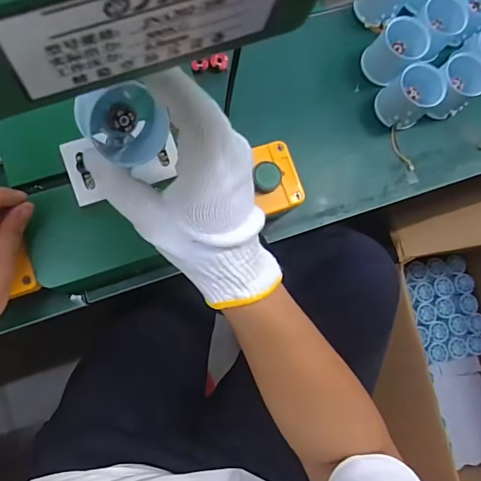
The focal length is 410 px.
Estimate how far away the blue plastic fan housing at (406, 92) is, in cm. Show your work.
Endpoints: (379, 120), (440, 72)
Actual size ≈ 8.8 cm
Size in the image = √((440 - 379)² + (120 - 72)²) = 78 px
Depth = focal length × actual size / size in the image = 410 × 8.8 / 78 = 46.3 cm
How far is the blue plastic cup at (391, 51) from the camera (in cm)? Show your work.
Endpoints: (366, 79), (422, 23)
Actual size ≈ 9.0 cm
Size in the image = √((422 - 366)² + (79 - 23)²) = 79 px
Depth = focal length × actual size / size in the image = 410 × 9.0 / 79 = 46.7 cm
